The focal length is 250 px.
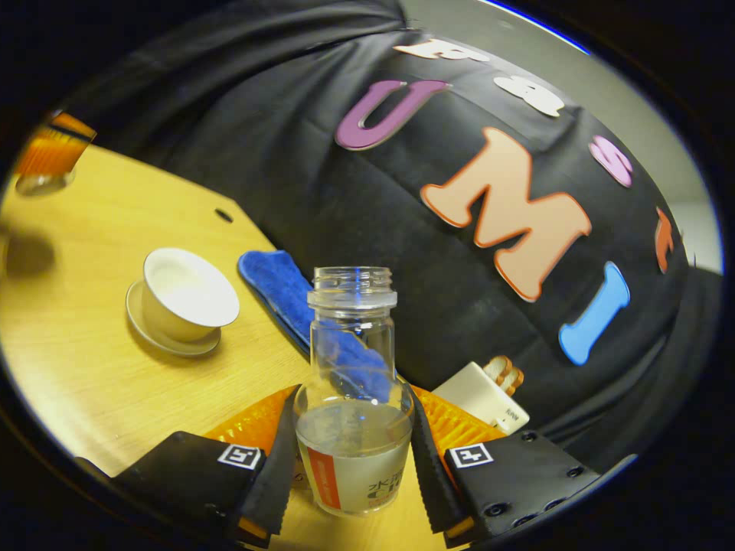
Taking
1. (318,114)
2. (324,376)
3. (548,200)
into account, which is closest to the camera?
(324,376)

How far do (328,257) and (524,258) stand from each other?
16.86 inches

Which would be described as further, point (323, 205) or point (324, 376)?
point (323, 205)

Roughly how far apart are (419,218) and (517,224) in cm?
21.8

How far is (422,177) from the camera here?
1.584ft

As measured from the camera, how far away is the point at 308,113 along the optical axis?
0.52 m

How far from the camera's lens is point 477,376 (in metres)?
0.36

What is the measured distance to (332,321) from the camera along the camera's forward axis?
0.311 feet

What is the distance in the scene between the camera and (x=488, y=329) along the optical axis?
18.56 inches

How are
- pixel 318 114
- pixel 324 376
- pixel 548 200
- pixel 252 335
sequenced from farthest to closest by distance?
1. pixel 318 114
2. pixel 548 200
3. pixel 252 335
4. pixel 324 376

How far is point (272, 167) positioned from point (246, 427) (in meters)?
0.62

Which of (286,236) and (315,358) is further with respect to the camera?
(286,236)

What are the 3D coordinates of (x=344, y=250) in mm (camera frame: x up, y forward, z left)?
(61, 526, 48)

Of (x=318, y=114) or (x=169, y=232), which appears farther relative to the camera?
(x=318, y=114)

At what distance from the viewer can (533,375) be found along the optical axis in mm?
447

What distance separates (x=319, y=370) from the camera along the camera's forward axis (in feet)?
0.32

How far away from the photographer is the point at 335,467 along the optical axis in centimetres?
7.6

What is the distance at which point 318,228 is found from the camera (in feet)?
1.75

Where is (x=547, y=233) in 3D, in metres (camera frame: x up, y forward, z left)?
(0.108, 0.433, -0.402)

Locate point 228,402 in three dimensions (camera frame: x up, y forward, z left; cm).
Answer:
(-13.6, 17.5, 13.0)

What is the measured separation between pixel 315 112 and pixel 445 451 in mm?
756

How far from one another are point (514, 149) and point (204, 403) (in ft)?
2.42

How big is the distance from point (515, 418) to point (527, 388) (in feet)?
0.88
